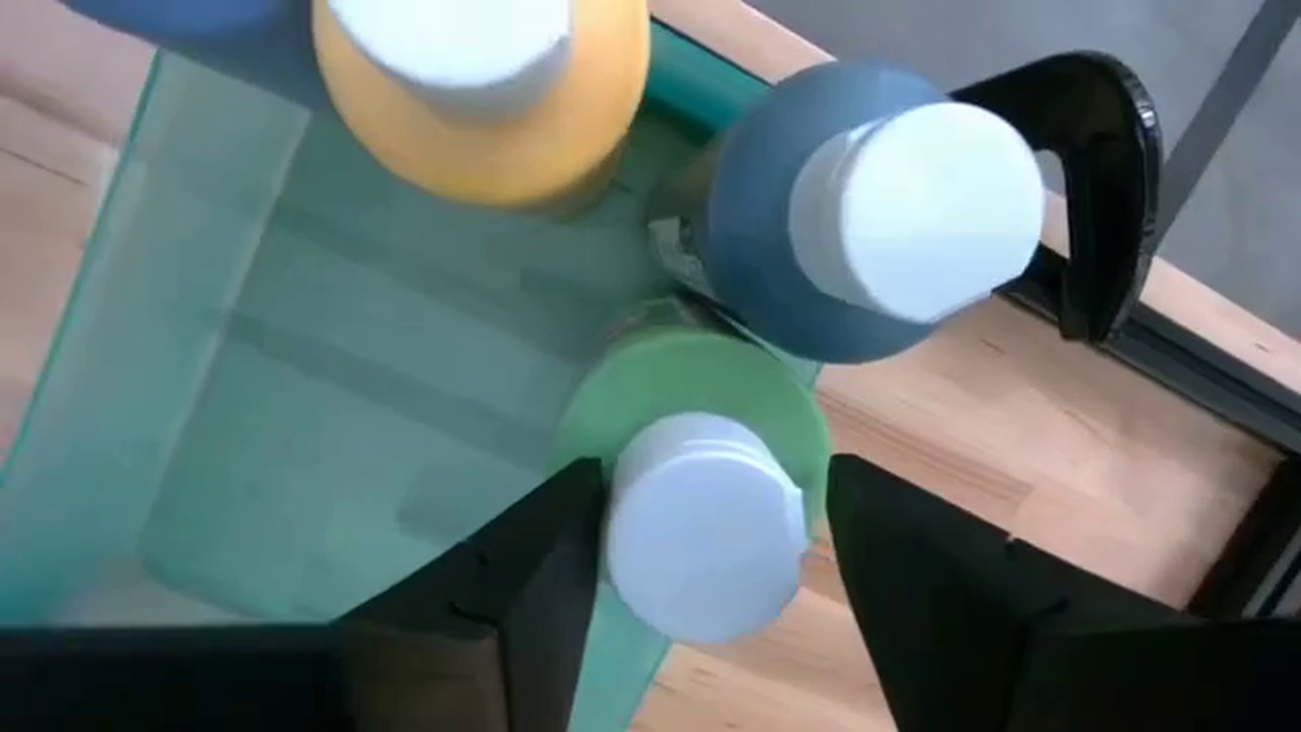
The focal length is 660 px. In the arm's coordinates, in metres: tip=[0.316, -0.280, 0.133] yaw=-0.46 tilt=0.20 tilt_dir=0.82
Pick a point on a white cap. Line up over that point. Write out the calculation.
White cap: at (919, 186)
Spot straight below the gripper: (726, 476)
Offset right in the picture ≈ 0.014 m
Offset up in the picture ≈ 0.044 m
Picture right, in the arm's axes = (cos(yaw), sin(yaw)) = (cos(-0.46), sin(-0.46)) = (0.896, -0.444)
Picture up, in the arm's axes = (-sin(yaw), cos(yaw)) = (0.444, 0.896)
Move = offset right · picture right + offset up · picture up = 0.014 · (0.896, -0.444) + 0.044 · (0.444, 0.896) = (0.032, 0.033) m
Goal = tip + move = (0.316, -0.280) + (0.032, 0.033) = (0.348, -0.247) m
Distance to move = √(0.032² + 0.033²) = 0.046 m
Already lined up (within 0.02 m)? 0.046 ≥ 0.02, so no
